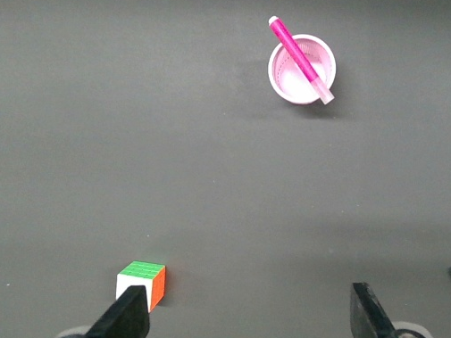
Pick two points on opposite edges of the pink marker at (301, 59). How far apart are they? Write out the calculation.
True size ≈ 12.9 cm
Opposite edges: (271, 17), (330, 100)
Apparent size = √((330 − 271)² + (100 − 17)²) = 102 px
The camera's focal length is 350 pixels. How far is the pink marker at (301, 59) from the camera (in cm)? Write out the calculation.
Depth = focal length × true size / apparent size = 350 × 12.9 / 102 = 44.3 cm
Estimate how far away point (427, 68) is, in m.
0.538
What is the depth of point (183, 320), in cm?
62.6
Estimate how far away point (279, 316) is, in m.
0.611
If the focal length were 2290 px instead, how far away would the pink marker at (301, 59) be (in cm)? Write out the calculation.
Depth = focal length × true size / apparent size = 2290 × 12.9 / 102 = 289.6 cm
